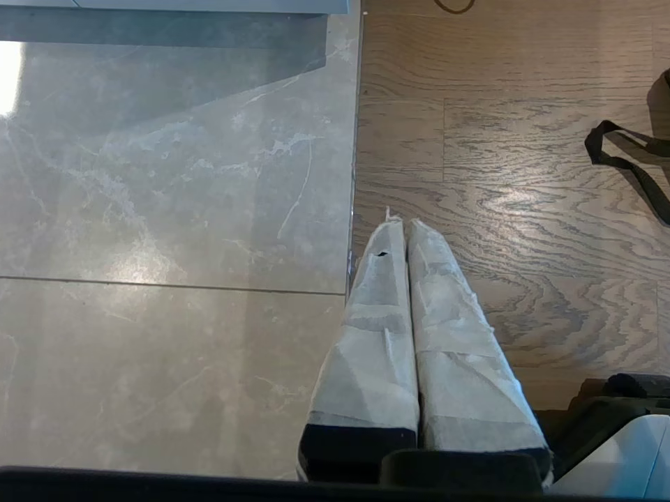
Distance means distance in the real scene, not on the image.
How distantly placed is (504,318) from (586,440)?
25.2 cm

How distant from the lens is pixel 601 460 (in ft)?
1.161

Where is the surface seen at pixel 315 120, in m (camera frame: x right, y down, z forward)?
(-0.027, -0.193, 0.674)

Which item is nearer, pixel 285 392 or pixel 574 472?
pixel 574 472

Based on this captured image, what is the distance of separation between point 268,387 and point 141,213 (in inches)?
12.25

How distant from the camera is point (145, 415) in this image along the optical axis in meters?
0.633

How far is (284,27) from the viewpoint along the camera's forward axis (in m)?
0.699

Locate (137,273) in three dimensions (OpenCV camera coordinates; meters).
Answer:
(-0.280, 0.033, 0.660)

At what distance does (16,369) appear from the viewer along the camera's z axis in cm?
66.7

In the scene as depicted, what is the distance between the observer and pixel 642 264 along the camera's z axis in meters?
0.605

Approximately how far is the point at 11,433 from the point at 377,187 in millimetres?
627

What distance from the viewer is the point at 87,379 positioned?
2.132ft

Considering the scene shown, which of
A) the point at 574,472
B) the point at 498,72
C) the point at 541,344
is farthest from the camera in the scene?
the point at 498,72

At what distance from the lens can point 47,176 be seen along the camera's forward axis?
69.5 cm

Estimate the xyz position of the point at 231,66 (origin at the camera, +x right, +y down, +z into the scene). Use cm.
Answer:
(-15.5, -28.0, 69.6)

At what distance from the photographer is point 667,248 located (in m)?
0.605

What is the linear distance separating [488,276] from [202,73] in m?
0.523

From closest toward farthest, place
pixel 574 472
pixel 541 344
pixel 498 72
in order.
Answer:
pixel 574 472
pixel 541 344
pixel 498 72

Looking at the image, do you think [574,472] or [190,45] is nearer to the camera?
[574,472]

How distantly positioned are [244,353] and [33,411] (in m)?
0.314

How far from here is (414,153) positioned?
65.5 centimetres

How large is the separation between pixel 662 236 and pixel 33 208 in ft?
3.004

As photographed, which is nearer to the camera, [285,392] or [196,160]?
[285,392]
